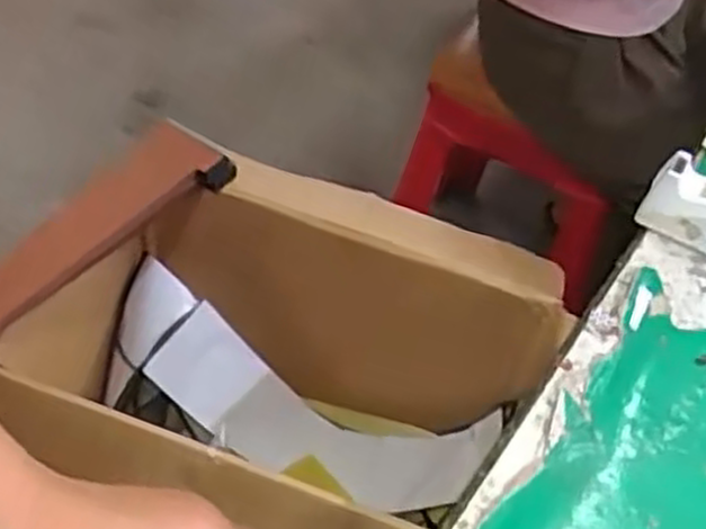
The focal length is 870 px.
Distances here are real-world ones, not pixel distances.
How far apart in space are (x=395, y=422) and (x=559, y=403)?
429 mm

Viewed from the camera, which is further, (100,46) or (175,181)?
(100,46)

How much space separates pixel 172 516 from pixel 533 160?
87.8cm

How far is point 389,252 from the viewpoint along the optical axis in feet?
2.76

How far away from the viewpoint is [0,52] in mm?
1889

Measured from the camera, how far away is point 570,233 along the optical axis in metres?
1.45

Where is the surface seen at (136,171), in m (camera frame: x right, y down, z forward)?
(-0.209, -0.090, 0.835)

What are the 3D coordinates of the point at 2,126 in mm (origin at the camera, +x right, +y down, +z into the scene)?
(-738, -291, 1823)

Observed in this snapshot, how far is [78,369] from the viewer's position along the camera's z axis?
85.7cm

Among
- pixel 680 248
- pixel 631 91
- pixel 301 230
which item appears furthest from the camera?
pixel 631 91

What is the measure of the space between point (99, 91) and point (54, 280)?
46.03 inches

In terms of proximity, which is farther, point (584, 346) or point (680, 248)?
point (680, 248)

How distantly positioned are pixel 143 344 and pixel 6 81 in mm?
1201

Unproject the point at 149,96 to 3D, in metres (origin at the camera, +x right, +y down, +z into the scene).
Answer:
(-0.432, -0.357, 1.834)

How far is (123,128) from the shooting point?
1754 mm

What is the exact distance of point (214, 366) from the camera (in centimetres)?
91.4

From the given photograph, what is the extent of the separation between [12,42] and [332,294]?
1.34 meters

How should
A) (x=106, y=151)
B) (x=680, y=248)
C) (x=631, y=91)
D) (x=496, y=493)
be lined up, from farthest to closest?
(x=106, y=151)
(x=631, y=91)
(x=680, y=248)
(x=496, y=493)

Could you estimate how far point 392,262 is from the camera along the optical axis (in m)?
0.84

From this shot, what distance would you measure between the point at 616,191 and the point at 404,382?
394mm

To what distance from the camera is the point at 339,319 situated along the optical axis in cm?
91.1

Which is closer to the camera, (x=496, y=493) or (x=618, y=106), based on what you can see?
(x=496, y=493)

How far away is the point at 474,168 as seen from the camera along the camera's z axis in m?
1.68
